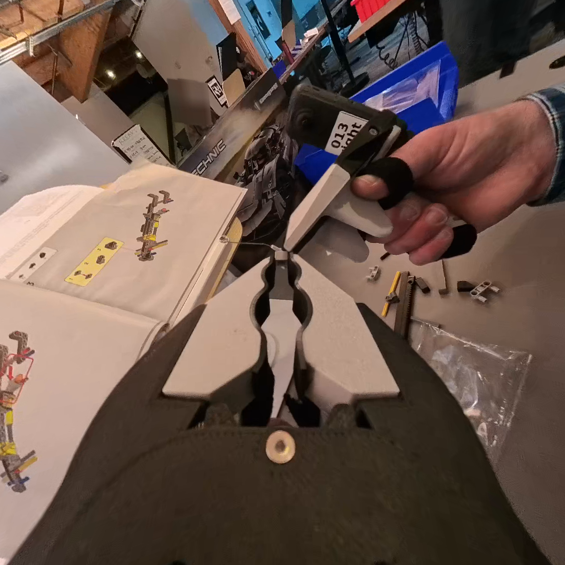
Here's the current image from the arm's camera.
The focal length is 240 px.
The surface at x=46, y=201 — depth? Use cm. ~36 cm
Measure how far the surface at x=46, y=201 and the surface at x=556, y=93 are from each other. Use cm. ~58 cm
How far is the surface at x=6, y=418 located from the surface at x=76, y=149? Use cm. ~473 cm
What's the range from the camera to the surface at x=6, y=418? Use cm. ~20 cm
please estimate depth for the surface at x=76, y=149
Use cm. ~345 cm
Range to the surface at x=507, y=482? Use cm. ~18 cm
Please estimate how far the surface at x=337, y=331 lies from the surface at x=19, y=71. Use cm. ~527 cm
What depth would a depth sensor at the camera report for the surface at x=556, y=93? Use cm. ~16 cm
